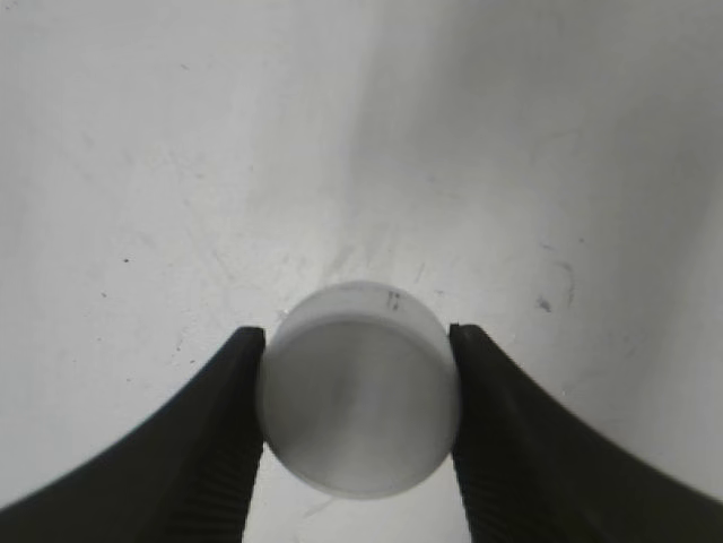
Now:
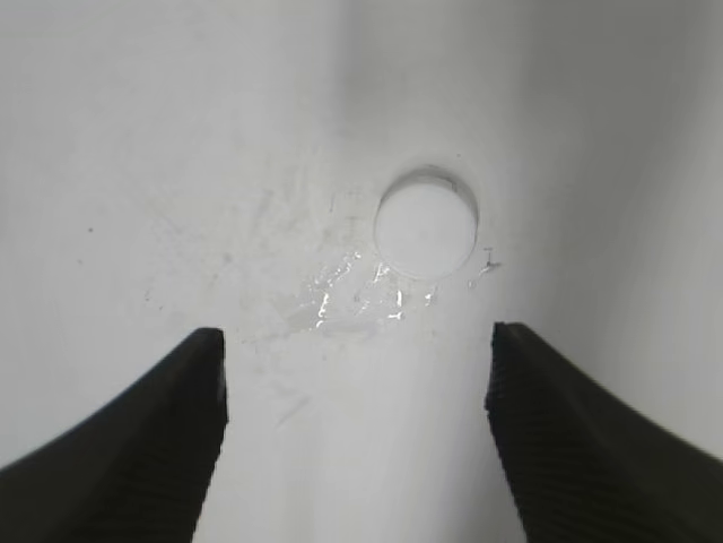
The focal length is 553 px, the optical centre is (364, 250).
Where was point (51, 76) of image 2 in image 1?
[123, 79]
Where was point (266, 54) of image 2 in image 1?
[387, 98]
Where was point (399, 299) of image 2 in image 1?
hidden
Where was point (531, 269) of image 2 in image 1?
[646, 388]
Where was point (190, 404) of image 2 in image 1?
on the gripper
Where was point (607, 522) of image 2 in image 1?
on the gripper
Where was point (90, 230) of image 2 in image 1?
[129, 262]
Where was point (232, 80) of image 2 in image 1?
[340, 120]
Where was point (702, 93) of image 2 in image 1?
out of view
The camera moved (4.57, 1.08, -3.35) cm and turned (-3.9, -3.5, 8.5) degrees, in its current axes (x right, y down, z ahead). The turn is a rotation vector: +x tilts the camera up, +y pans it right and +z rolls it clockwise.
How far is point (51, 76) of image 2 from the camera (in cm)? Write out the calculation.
Match in image 1: (123, 79)
Lens distortion: small
Corrected for the turn = (123, 79) rotated by (3.9, 3.5, -8.5) degrees = (132, 77)
Disparity in x = 132 − 51 = 81 px
Pixels from centre = 132 − 364 = -232 px
Depth = (focal length × move right − pixels from centre × move ahead) / disparity = (553 × 4.57 − (-232) × (-3.35)) / 81 = (2527.21 − 777.2) / 81 = 1750.01 / 81 = 21.6 cm
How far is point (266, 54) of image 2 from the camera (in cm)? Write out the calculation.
Match in image 1: (387, 98)
Lens distortion: small
Corrected for the turn = (387, 98) rotated by (3.9, 3.5, -8.5) degrees = (396, 52)
Disparity in x = 396 − 266 = 130 px
Pixels from centre = 396 − 364 = 32 px
Depth = (focal length × move right − pixels from centre × move ahead) / disparity = (553 × 4.57 − 32 × (-3.35)) / 130 = (2527.21 − (-107.2)) / 130 = 2634.41 / 130 = 20.3 cm
